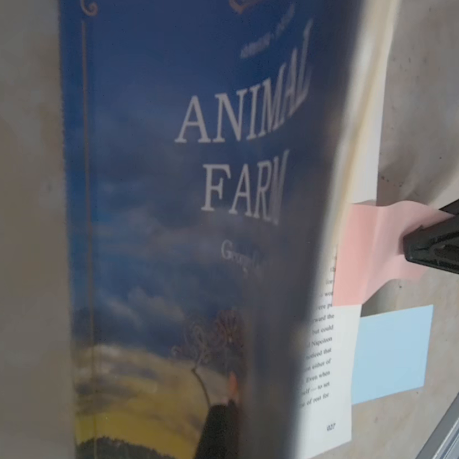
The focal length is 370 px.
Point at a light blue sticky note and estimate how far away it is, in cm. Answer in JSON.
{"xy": [391, 334], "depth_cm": 22.7}
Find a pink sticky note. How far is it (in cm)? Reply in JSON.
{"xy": [369, 261], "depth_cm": 19.1}
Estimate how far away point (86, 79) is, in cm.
11.6
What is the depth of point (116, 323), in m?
0.13
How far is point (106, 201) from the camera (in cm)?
12.4
